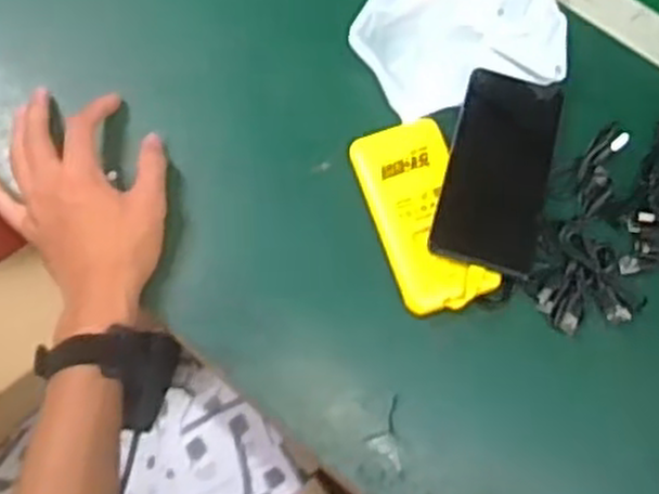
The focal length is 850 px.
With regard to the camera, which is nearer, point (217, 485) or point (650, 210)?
point (650, 210)

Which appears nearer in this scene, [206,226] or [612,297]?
[612,297]

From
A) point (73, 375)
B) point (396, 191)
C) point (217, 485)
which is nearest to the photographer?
point (73, 375)

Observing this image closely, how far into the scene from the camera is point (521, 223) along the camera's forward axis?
23.38 inches

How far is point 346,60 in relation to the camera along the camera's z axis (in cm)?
63.7

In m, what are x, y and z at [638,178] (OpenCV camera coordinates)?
(0.220, -0.049, 0.590)

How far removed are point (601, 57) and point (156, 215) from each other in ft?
1.144

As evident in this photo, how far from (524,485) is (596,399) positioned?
7.4 cm

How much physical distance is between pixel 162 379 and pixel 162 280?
6.9cm

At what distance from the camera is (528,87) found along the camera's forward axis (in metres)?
0.623

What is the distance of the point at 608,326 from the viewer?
0.562 meters

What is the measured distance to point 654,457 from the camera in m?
0.542

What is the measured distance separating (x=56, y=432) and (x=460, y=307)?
26.4 centimetres

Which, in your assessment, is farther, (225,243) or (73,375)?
(225,243)

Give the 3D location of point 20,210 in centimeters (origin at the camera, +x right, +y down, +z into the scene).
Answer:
(-22.3, -2.7, 62.8)

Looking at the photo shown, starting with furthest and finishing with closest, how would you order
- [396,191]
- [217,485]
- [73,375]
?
[217,485]
[396,191]
[73,375]

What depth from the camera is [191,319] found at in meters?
0.603

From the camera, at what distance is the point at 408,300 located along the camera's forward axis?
58.0 cm

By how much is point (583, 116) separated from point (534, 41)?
72 millimetres

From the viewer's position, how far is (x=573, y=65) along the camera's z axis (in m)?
0.624

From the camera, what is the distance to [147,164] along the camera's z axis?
0.618 meters

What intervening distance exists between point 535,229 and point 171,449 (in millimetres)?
753

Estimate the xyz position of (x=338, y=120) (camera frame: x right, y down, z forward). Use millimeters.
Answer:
(7, -94, 628)
